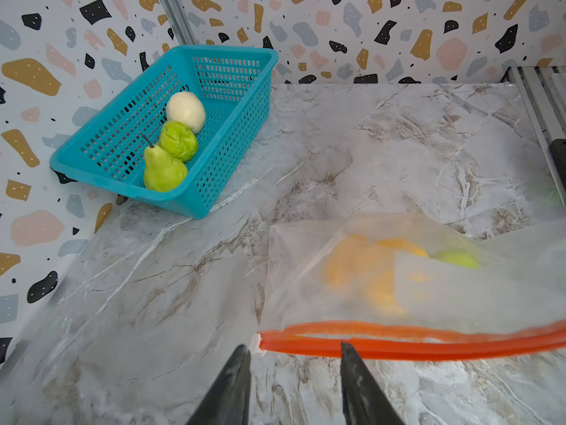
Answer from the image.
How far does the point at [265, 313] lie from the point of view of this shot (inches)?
12.2 inches.
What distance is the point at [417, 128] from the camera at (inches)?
17.5 inches.
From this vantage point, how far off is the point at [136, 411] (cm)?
27.9 centimeters.
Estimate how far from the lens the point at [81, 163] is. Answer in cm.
41.9 centimeters.
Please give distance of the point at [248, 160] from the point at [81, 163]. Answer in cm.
27.3 centimeters.
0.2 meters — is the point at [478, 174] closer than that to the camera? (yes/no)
No.
